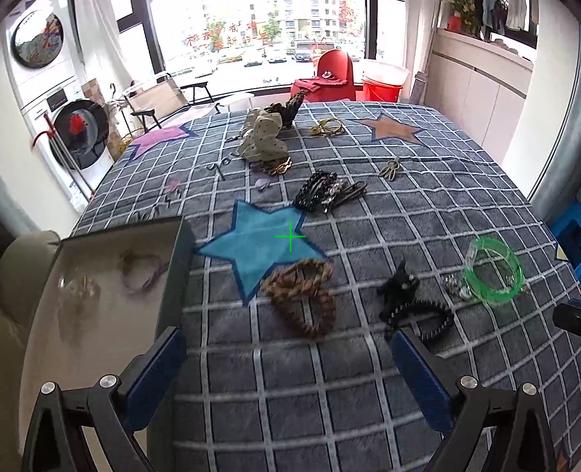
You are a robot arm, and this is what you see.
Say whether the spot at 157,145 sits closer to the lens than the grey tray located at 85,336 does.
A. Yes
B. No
B
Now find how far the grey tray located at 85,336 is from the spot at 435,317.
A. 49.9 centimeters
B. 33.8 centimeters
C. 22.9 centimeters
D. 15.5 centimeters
B
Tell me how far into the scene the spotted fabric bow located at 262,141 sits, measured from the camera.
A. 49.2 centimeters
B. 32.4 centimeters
B
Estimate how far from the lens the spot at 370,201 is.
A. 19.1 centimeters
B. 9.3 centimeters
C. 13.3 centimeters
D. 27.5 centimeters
D
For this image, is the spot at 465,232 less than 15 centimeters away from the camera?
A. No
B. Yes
A
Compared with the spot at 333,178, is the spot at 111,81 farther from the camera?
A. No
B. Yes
B
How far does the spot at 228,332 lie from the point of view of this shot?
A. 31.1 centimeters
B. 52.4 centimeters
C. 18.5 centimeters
C
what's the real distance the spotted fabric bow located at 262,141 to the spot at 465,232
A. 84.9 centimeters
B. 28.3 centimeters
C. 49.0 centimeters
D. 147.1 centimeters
B
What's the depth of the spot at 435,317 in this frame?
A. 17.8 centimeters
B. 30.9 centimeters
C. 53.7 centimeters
A
